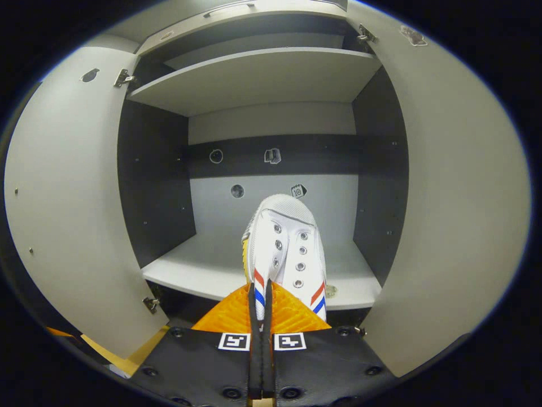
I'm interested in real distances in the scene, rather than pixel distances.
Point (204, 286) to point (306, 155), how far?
0.425 m
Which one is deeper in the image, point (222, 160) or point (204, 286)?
point (222, 160)
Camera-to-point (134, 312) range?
0.225 m
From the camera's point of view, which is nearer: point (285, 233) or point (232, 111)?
point (285, 233)
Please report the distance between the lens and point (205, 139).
0.489 m
